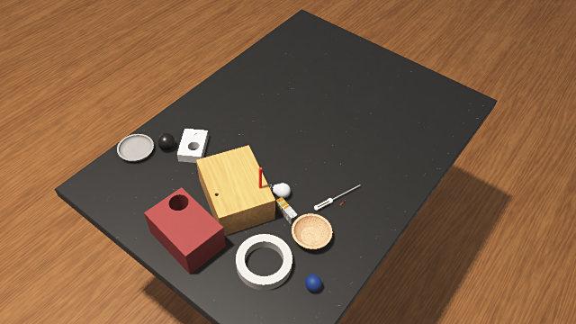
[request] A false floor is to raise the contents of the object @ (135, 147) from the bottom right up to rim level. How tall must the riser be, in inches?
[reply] 0.4
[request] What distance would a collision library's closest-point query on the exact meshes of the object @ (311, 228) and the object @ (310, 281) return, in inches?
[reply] 2.1
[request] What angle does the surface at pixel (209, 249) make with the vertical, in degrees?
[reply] 0
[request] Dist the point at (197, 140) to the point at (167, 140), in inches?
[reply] 2.6
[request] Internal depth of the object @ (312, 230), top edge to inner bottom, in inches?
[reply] 0.7
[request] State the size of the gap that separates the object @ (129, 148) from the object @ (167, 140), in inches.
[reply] 0.4
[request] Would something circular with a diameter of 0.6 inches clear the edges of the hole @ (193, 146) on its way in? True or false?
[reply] True
